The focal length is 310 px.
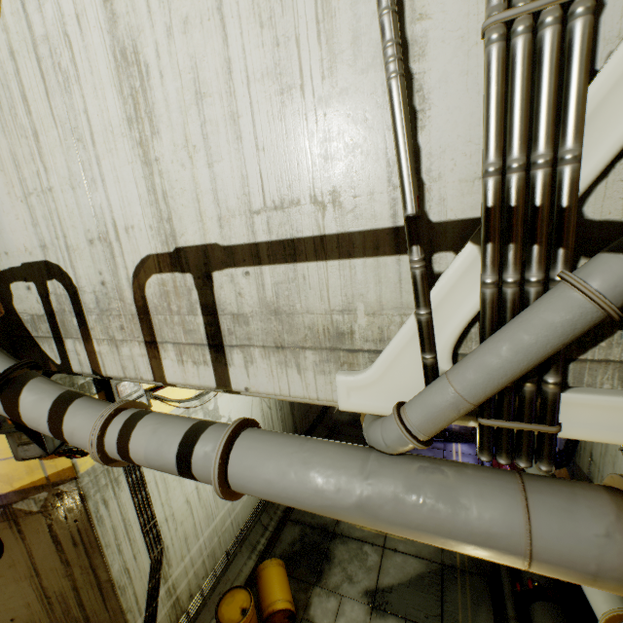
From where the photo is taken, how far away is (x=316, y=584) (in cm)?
793

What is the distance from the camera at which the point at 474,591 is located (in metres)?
7.41

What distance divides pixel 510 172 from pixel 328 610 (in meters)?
9.70

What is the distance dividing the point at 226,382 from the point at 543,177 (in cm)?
277

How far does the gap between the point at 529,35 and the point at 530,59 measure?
0.32 ft

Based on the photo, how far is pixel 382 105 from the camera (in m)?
1.88

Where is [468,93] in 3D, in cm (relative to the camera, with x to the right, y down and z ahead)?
(86, -119, 171)

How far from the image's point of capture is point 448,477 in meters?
1.91

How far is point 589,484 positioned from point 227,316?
2.69 meters

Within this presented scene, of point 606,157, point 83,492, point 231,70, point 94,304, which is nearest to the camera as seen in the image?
point 606,157

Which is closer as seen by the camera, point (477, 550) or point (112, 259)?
point (477, 550)

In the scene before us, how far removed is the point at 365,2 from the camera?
69.9 inches

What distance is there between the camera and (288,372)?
2660 millimetres

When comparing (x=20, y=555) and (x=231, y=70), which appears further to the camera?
(x=20, y=555)

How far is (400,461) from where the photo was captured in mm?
2070

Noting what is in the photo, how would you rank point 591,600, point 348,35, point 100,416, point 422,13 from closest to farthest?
point 422,13, point 348,35, point 100,416, point 591,600

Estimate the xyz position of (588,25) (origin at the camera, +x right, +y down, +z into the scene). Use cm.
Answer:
(122, -126, 137)

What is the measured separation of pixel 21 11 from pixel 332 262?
356 cm

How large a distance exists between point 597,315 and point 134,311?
360cm

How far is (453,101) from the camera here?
5.71 ft

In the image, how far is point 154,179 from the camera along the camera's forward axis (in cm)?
267

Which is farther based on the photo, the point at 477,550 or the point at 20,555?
the point at 20,555

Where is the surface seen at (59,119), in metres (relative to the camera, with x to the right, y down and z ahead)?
(-2.34, -1.79, 2.90)
